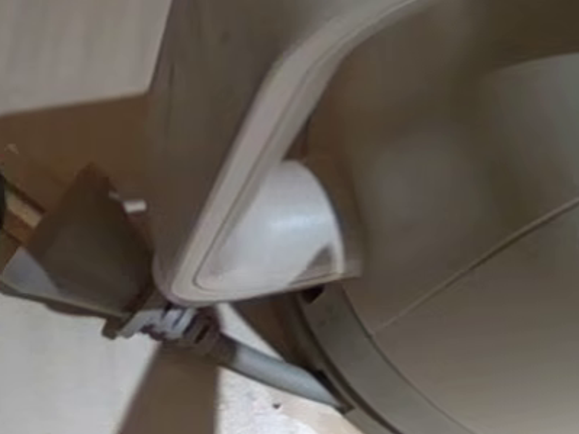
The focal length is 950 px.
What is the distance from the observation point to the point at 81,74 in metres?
0.292

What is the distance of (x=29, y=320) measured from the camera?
0.261 meters

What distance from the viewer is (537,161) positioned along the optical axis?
16.7 cm

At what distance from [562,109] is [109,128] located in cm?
16.1

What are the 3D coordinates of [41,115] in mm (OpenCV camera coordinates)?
(-75, -30, 283)

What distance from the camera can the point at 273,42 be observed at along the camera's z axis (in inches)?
4.54

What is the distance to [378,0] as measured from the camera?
0.344 ft

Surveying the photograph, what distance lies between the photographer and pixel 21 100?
28.3cm

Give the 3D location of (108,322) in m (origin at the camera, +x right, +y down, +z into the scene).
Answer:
(-0.052, 0.030, 0.266)

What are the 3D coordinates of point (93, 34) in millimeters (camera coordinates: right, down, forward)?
(-62, -57, 298)

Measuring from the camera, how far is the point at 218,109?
0.140m

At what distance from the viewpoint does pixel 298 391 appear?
0.270 metres

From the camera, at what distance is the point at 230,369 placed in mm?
268
